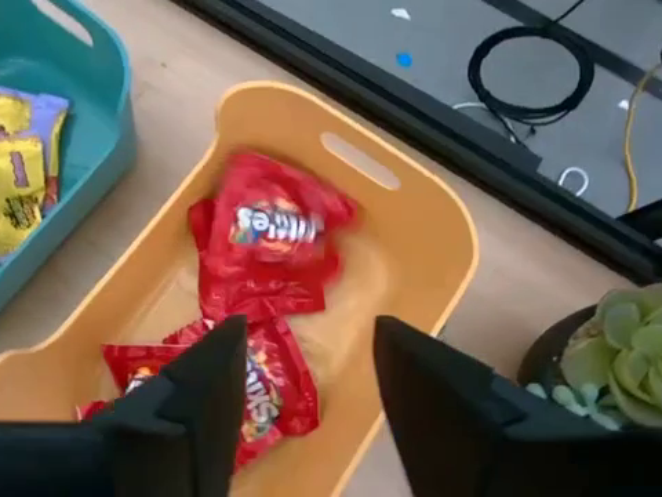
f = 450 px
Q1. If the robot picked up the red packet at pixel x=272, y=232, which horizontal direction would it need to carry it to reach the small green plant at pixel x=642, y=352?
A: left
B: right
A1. B: right

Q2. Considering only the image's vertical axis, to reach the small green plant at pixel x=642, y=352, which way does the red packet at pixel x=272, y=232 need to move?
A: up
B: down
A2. B: down

